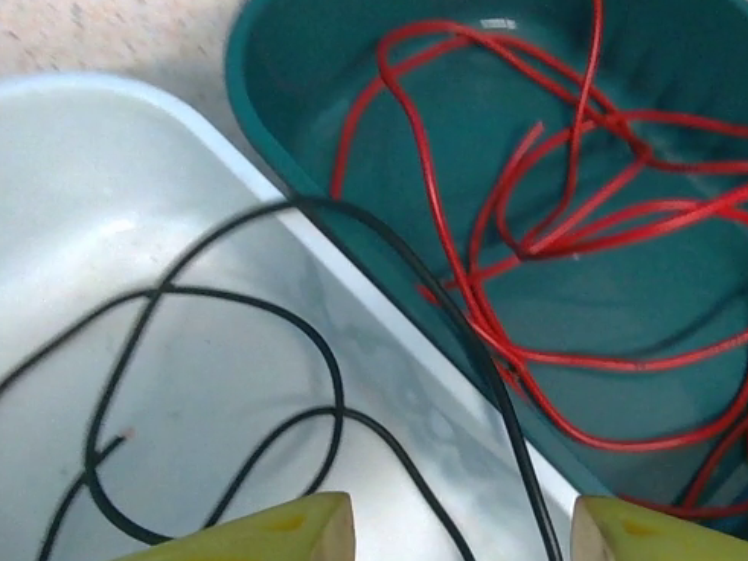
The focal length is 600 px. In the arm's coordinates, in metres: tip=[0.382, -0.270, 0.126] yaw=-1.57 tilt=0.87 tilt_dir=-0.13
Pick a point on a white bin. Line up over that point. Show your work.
White bin: at (150, 174)
Going straight down, the gripper lands at: (414, 537)
Offset right in the picture ~ -0.092 m
Offset up in the picture ~ 0.108 m
Picture right, in the arm's axes = (cos(yaw), sin(yaw)) = (cos(-1.57), sin(-1.57)) = (0.001, -1.000)
Picture up, in the arm's axes = (-sin(yaw), cos(yaw)) = (1.000, 0.001)
Move = offset right * picture right + offset up * picture up = -0.092 * (0.001, -1.000) + 0.108 * (1.000, 0.001) = (0.108, 0.092) m
Goal = tip + move = (0.382, -0.270) + (0.108, 0.092) = (0.490, -0.178) m
Distance to move = sqrt(0.108**2 + 0.092**2) = 0.142 m
Lined up already (within 0.02 m)? 0.142 >= 0.02, so no
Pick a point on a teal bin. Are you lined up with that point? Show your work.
Teal bin: at (700, 37)
Going straight down, the gripper lands at: (414, 537)
Offset right in the picture ~ 0.097 m
Offset up in the picture ~ 0.172 m
Picture right, in the arm's axes = (cos(yaw), sin(yaw)) = (cos(-1.57), sin(-1.57)) = (0.001, -1.000)
Picture up, in the arm's axes = (-sin(yaw), cos(yaw)) = (1.000, 0.001)
Move = offset right * picture right + offset up * picture up = 0.097 * (0.001, -1.000) + 0.172 * (1.000, 0.001) = (0.172, -0.097) m
Goal = tip + move = (0.382, -0.270) + (0.172, -0.097) = (0.554, -0.367) m
Distance to move = sqrt(0.172**2 + (-0.097)**2) = 0.197 m
Lined up (within 0.02 m)? 0.197 >= 0.02, so no
